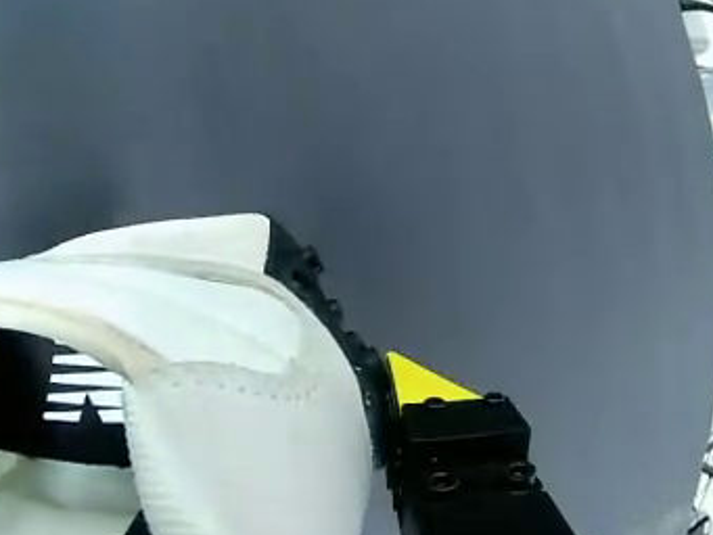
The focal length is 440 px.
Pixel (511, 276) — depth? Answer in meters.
0.400
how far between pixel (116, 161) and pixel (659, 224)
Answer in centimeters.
56.7
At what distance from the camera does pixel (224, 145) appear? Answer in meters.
0.358
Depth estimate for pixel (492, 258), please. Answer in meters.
0.395
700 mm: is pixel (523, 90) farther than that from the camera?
No
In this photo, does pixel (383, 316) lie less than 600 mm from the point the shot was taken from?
Yes
